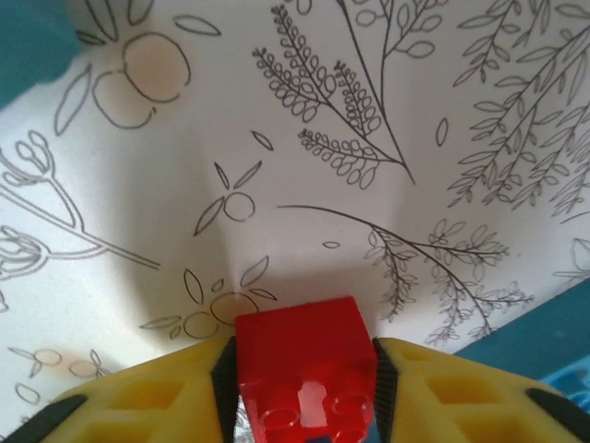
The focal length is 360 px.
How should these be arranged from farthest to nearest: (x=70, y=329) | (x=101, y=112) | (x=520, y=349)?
(x=520, y=349) → (x=70, y=329) → (x=101, y=112)

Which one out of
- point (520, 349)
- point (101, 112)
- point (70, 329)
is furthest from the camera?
point (520, 349)

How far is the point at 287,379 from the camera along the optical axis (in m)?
0.08

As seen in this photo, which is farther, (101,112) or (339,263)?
(339,263)

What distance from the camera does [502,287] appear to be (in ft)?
0.34

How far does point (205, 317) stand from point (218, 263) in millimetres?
18

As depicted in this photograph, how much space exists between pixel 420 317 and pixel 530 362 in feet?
0.12

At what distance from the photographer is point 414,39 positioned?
6.2cm

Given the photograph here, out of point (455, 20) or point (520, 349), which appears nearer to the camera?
point (455, 20)

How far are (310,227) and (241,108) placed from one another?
1.18 inches

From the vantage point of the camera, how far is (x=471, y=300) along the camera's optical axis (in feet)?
0.35

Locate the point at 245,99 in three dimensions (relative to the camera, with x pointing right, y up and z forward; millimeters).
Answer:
(-9, 21, 63)

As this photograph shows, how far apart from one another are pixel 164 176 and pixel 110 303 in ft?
0.12

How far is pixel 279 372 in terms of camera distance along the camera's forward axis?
78 mm

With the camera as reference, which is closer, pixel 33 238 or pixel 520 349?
pixel 33 238

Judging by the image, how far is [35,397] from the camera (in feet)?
0.32

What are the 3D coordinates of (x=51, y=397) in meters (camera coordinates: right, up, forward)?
(-0.068, -0.048, 0.097)

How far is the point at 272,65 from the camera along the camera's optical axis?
6.0 centimetres

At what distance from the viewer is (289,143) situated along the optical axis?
2.70 inches

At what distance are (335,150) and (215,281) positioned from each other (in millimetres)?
41

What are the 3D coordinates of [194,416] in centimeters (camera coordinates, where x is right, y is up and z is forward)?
(-1.7, -3.2, 5.9)

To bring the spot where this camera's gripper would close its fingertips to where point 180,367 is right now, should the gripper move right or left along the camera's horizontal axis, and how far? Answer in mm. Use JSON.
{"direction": "left", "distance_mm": 26}

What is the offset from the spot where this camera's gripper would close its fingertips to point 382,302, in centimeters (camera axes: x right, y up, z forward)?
(2.1, 1.2, 0.5)

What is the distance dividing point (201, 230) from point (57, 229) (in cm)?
2.8

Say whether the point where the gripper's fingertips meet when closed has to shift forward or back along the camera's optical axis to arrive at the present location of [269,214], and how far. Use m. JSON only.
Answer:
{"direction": "back", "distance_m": 0.017}

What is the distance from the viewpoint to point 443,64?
6.5 centimetres

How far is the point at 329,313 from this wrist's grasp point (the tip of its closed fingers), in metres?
0.01
